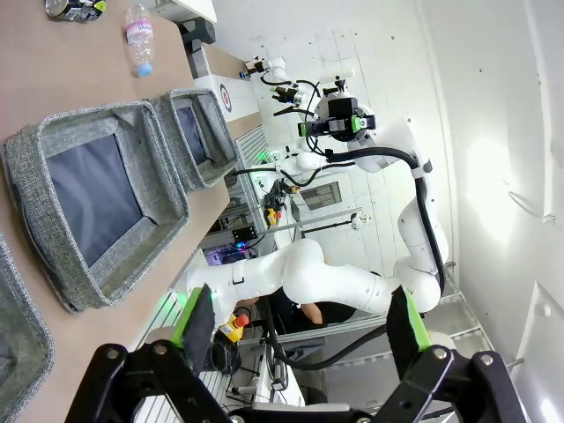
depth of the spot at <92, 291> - 29cm
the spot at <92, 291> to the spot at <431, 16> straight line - 365cm
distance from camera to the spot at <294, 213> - 292cm
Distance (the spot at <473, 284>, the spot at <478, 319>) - 45cm
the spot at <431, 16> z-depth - 267cm
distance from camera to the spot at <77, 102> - 39cm
